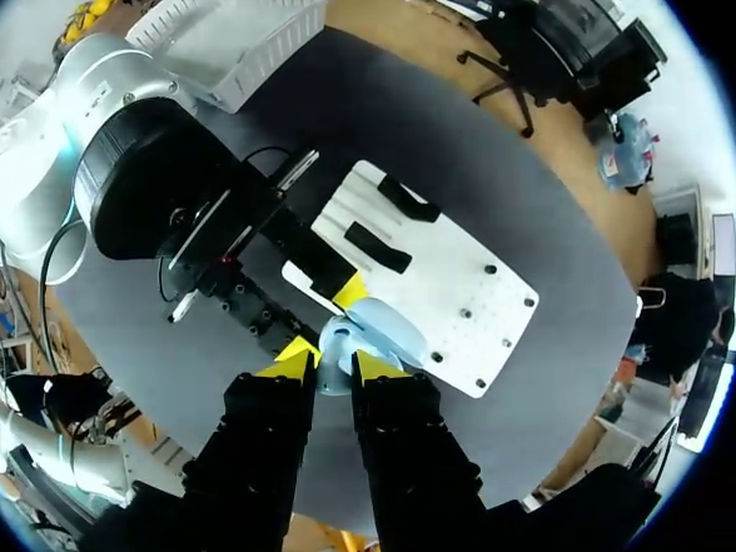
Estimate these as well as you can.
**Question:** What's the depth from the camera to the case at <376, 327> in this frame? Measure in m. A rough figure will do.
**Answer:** 0.12 m

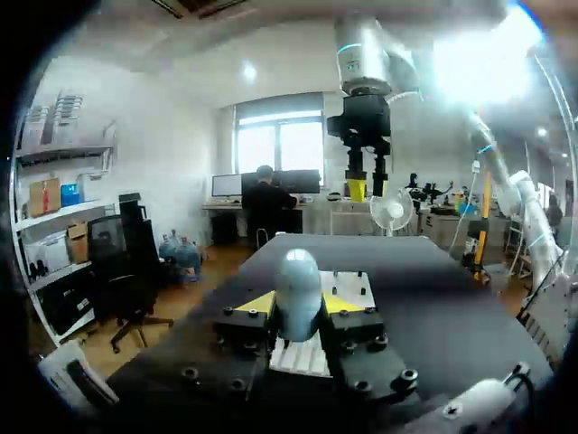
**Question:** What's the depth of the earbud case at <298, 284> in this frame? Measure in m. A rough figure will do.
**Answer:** 0.09 m

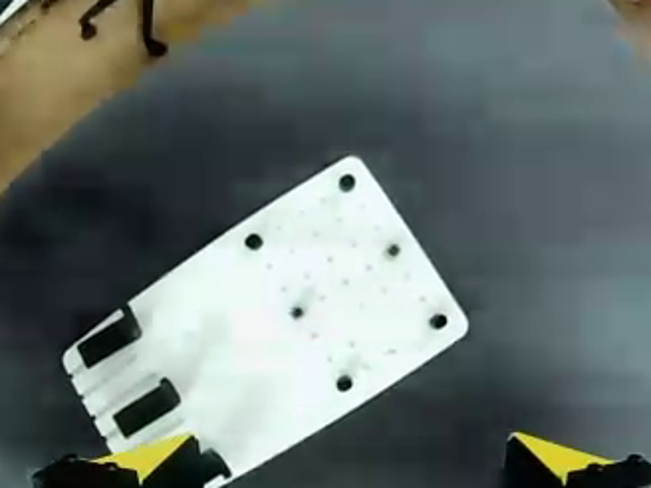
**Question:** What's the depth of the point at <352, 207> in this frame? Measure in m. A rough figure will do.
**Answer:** 0.31 m

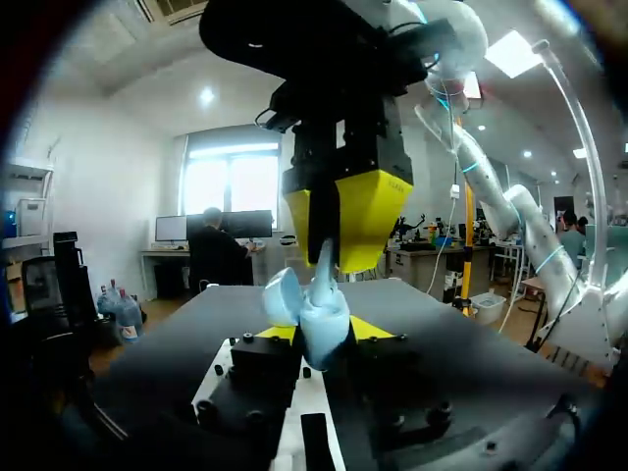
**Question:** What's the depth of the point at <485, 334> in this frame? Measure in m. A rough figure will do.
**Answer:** 0.26 m

